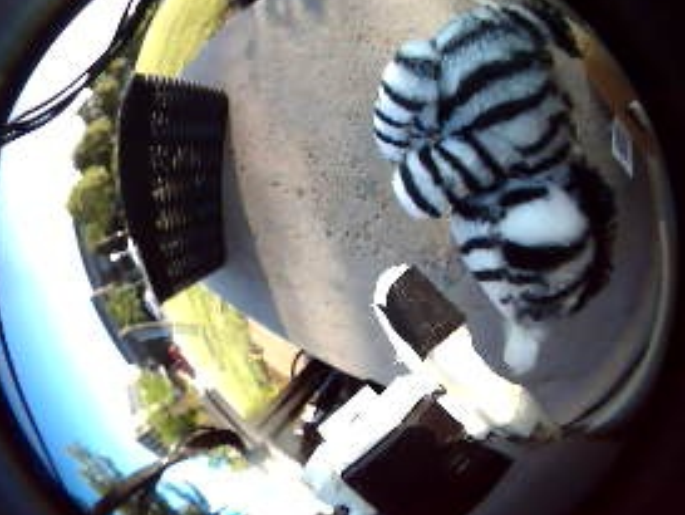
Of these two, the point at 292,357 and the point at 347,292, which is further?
the point at 292,357

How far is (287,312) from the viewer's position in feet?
0.970

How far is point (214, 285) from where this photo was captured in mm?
435

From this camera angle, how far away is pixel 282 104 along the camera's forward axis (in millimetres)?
160

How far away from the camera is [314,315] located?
0.859 feet

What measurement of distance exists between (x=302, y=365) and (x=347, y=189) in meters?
1.694

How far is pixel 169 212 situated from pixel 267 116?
0.179m

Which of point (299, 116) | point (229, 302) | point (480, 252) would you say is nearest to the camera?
point (480, 252)

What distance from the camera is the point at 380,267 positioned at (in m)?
0.180

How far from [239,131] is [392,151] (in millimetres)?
221

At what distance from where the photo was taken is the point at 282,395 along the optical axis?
0.322 meters

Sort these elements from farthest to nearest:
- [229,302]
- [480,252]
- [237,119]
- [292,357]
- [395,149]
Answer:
[292,357] → [229,302] → [237,119] → [395,149] → [480,252]

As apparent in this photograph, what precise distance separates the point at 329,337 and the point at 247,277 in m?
0.182

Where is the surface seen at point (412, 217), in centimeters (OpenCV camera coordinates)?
(5.7, -3.2, 14.8)

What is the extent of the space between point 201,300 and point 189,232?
2.919 m

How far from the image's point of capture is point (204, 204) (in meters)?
0.241

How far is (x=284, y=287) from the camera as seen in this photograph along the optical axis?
0.882 ft

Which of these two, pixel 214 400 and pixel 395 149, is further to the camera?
pixel 214 400

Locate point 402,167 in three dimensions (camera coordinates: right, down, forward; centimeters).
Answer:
(2.6, -3.8, 7.5)

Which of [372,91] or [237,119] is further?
[237,119]

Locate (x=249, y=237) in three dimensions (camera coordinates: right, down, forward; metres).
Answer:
(-0.139, -0.030, 0.265)

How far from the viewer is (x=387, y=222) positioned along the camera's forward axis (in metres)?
0.160

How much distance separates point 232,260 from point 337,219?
24.8 centimetres
